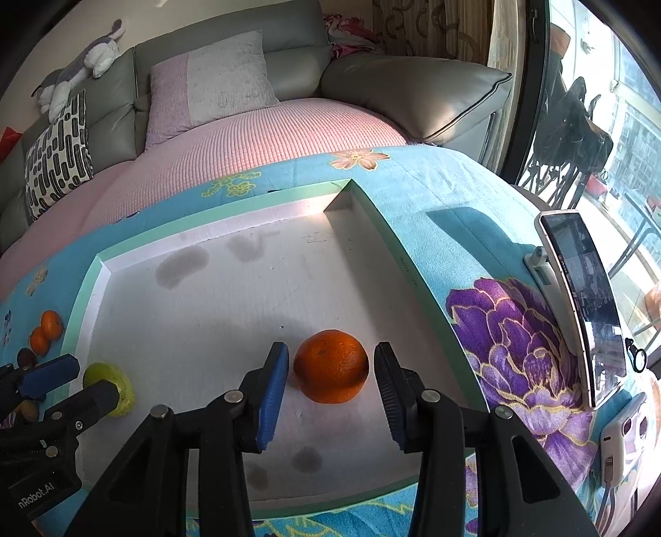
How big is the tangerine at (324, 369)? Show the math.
True span ≈ 3.6 cm
Opposite edges: (298, 380), (366, 353)
Apparent span = √((366 - 298)² + (380 - 353)²) = 73 px
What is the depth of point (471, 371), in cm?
10.9
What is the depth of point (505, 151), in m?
0.670
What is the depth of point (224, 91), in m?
0.494
